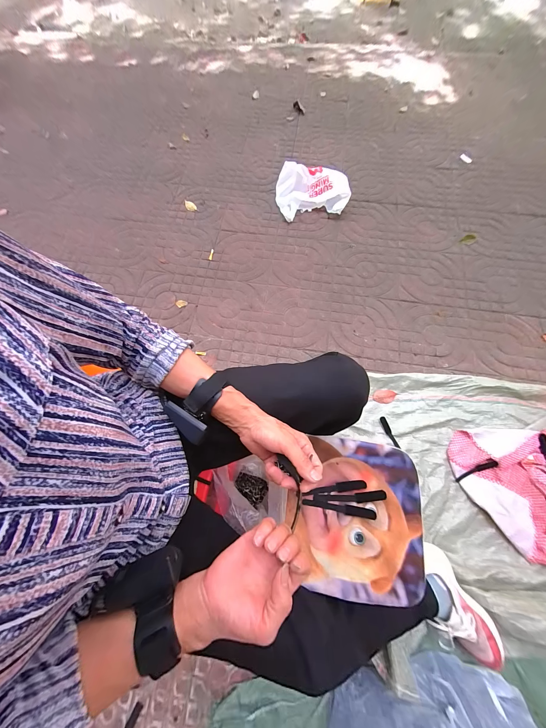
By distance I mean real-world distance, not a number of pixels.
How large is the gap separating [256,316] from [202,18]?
2378mm

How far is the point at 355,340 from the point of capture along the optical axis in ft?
2.770

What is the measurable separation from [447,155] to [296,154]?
748 millimetres

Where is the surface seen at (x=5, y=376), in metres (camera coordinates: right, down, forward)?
(-0.148, 0.007, 0.132)

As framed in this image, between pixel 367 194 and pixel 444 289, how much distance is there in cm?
56.2

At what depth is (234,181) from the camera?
109.6 centimetres

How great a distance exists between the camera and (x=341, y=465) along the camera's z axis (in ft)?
1.569

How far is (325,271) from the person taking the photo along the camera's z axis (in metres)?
0.944

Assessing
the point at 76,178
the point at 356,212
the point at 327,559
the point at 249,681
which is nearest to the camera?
the point at 327,559

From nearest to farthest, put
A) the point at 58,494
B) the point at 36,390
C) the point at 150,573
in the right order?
the point at 36,390 → the point at 58,494 → the point at 150,573

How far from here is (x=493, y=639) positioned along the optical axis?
20.43 inches

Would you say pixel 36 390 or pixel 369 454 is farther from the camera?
pixel 369 454

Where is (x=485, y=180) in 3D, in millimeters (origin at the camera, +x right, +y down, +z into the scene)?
(974, -842, 1094)

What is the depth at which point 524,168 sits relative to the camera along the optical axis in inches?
41.98

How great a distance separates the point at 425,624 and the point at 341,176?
4.711 feet

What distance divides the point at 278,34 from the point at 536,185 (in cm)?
200.7

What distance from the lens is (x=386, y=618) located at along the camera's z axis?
46.8cm

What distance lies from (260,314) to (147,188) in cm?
88.0

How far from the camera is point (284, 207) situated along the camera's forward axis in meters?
1.031

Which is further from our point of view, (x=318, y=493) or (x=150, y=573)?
(x=318, y=493)

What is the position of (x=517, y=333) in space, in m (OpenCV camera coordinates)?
(0.870, -0.110, 0.848)

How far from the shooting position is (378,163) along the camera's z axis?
113.7 centimetres
